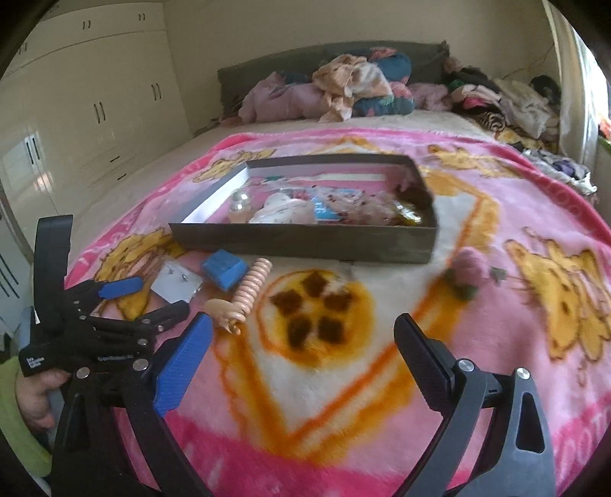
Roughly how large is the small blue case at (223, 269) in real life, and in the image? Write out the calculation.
Real size ~ 3.3 cm
Opposite edges: (212, 282), (236, 255)
Apparent size = sqrt((236 - 212)**2 + (282 - 255)**2) = 36 px
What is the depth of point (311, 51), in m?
1.483
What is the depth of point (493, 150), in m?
0.433
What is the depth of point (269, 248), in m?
0.233
